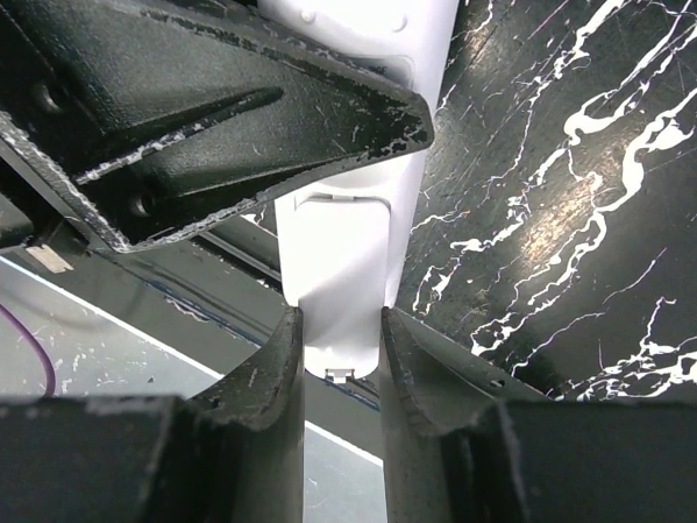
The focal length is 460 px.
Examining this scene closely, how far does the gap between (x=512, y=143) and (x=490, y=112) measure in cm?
2.4

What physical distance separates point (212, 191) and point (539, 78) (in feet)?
0.719

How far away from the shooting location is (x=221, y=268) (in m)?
0.369

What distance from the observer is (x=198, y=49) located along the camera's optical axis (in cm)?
9.0

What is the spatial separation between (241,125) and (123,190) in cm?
3.4

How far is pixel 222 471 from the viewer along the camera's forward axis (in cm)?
5.2

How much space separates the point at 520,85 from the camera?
26.1 cm

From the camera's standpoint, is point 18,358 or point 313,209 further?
point 18,358

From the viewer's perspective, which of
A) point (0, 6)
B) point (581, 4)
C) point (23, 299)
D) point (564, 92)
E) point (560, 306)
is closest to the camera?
point (0, 6)

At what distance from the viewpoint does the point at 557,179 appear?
285 mm

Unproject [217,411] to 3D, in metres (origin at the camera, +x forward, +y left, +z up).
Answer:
(0.070, 0.020, -0.023)

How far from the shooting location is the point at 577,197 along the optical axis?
28.8 cm

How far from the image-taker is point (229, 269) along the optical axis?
369 mm

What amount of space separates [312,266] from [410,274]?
216 mm

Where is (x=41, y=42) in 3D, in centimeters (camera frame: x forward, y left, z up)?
(9.0, 6.1, 4.3)

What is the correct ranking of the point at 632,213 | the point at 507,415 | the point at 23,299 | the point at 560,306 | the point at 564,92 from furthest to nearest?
the point at 23,299 > the point at 560,306 > the point at 632,213 > the point at 564,92 > the point at 507,415

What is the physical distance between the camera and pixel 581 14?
23.8cm

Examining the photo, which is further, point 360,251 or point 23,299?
point 23,299

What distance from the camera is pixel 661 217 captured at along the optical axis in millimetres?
285

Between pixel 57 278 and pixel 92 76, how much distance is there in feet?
1.228

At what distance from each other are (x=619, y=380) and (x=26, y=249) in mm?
395

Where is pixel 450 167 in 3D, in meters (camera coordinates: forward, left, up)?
(0.293, -0.066, 0.061)

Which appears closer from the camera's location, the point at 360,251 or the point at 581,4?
the point at 360,251
